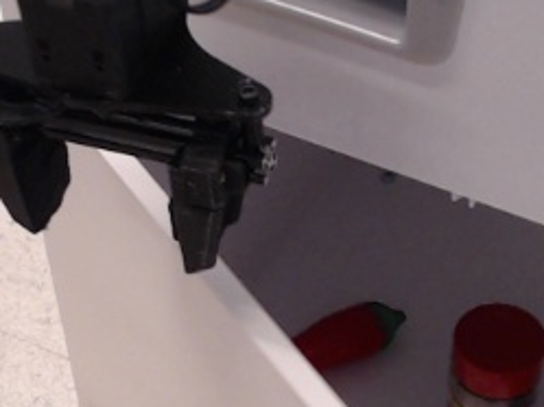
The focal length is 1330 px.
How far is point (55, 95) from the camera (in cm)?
36.7
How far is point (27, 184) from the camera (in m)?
0.407
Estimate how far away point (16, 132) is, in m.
0.388
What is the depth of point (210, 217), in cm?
38.1
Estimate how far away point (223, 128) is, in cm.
36.9
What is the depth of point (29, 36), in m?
0.354
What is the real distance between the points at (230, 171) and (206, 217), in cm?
1.5
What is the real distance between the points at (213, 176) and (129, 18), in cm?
4.9
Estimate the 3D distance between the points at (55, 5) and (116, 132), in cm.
5.0
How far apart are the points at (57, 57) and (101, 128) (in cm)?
3.2
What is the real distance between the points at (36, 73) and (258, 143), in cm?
6.4
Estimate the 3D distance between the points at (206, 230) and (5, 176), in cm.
6.5
